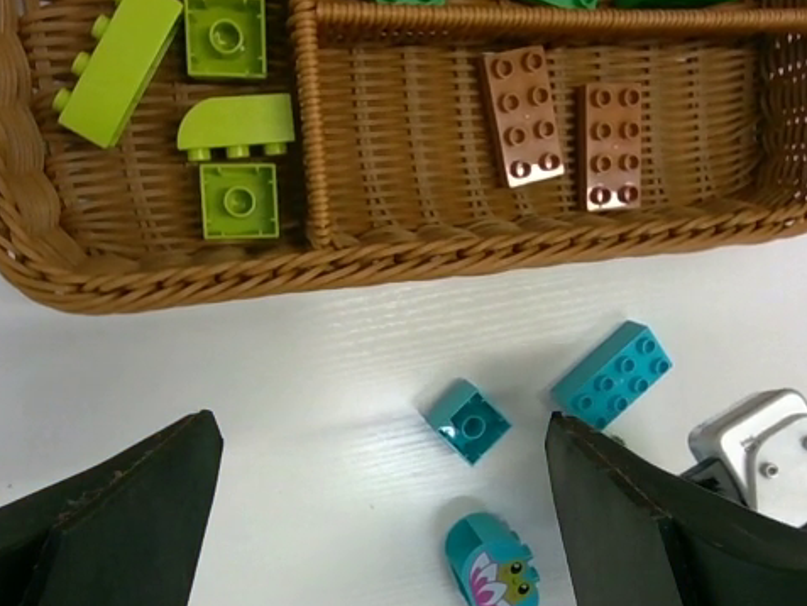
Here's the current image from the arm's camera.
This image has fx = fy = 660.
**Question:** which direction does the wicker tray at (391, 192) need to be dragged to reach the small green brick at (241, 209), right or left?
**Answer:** left

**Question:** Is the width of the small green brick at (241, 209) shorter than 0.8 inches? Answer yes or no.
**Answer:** No

